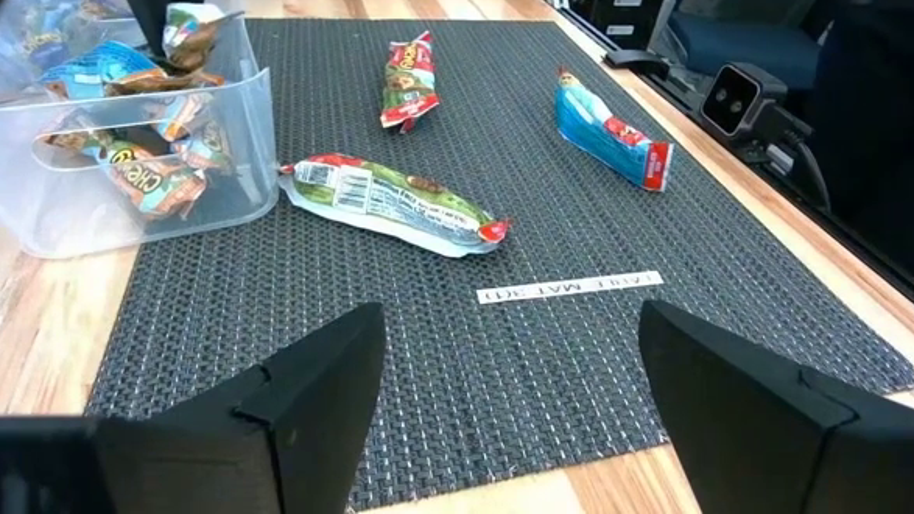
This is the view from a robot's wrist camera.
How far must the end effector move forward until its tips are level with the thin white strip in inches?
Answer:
6.1
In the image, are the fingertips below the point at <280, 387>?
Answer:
no
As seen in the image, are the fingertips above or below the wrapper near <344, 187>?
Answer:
below
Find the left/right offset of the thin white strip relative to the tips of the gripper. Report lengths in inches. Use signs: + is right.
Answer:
+3.1
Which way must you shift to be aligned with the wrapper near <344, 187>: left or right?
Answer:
left
